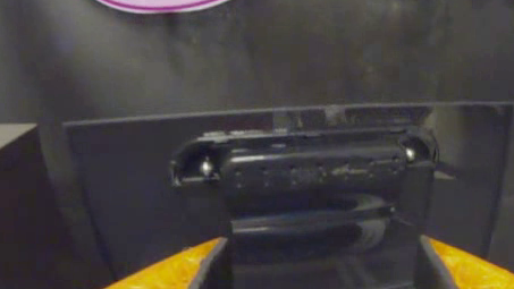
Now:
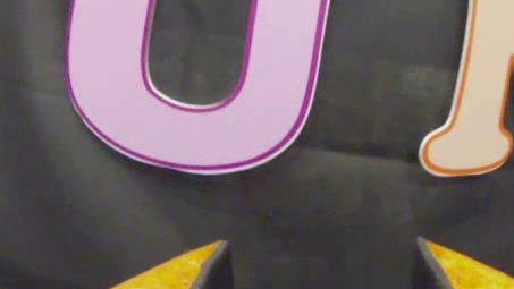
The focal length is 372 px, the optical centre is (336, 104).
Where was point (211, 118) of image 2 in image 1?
out of view
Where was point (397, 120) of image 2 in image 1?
out of view
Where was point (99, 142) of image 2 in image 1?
[101, 6]
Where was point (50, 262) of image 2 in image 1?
[56, 147]
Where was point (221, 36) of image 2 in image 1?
out of view
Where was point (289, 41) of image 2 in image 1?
out of view
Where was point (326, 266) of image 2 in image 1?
[314, 87]
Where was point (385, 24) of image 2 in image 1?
out of view
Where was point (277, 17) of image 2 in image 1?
out of view
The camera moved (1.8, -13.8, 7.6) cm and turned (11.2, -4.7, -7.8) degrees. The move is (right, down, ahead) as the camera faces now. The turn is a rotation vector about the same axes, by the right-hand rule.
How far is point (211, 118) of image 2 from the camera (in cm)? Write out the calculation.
In image 1: out of view, so can't triangulate
Depth ≈ 33.6 cm
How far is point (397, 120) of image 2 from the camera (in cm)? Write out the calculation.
In image 1: out of view, so can't triangulate
Depth ≈ 35.6 cm
